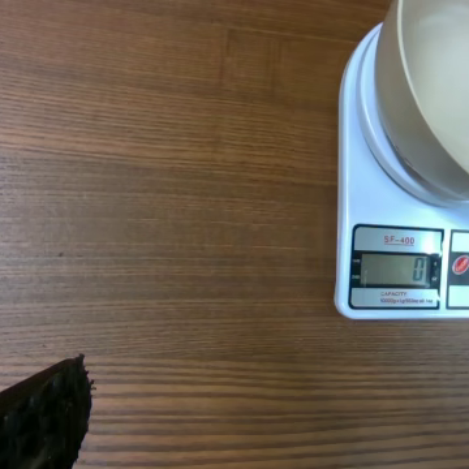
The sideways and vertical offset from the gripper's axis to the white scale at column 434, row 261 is 9.5 cm to the right and 7.0 cm down.
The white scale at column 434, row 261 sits 21.6 cm from the gripper's fingertips.
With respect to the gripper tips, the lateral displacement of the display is 6.2 cm to the right.
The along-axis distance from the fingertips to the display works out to 17.0 cm.
